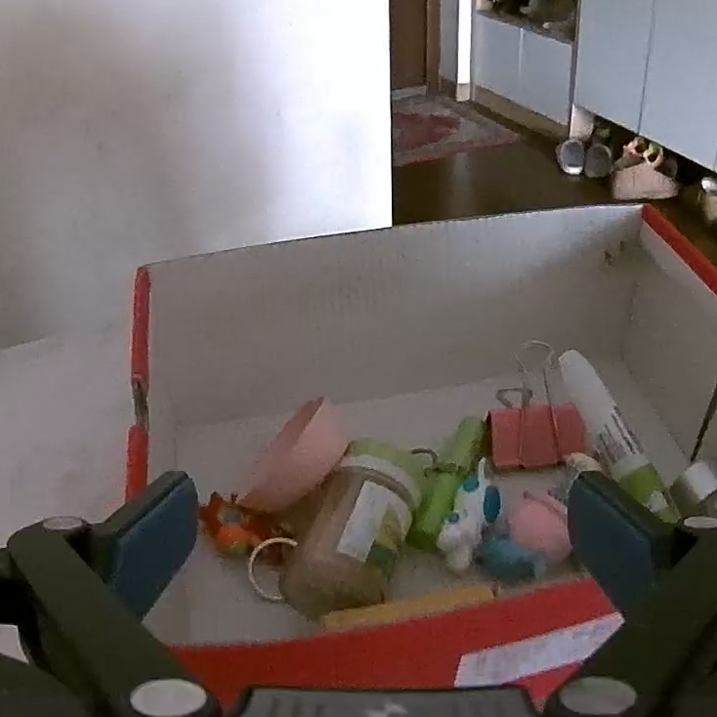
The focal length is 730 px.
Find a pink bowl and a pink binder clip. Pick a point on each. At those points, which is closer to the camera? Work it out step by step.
Pink bowl: at (299, 449), depth: about 30.5 cm
Pink binder clip: at (534, 434), depth: about 35.6 cm
Compare the depths: 30.5 < 35.6
Closer: pink bowl
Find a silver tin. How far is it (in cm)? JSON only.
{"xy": [713, 485], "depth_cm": 29.7}
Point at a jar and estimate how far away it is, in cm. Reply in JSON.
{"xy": [358, 526], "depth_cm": 28.1}
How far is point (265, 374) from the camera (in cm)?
37.7
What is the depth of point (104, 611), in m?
0.08
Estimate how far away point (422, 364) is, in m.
0.40
